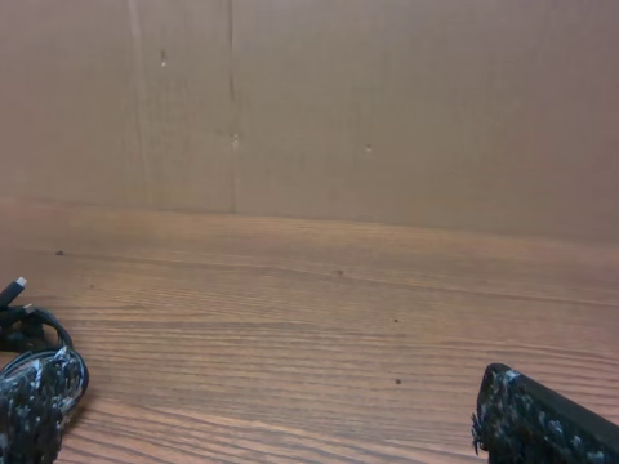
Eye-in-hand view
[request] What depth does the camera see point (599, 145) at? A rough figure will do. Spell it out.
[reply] Fifty-seven centimetres
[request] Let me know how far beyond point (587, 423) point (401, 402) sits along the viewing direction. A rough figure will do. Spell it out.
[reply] Twenty-six centimetres
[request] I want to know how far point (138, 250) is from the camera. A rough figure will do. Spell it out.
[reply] Fifty-three centimetres
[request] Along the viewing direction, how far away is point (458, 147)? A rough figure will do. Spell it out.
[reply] Fifty-eight centimetres
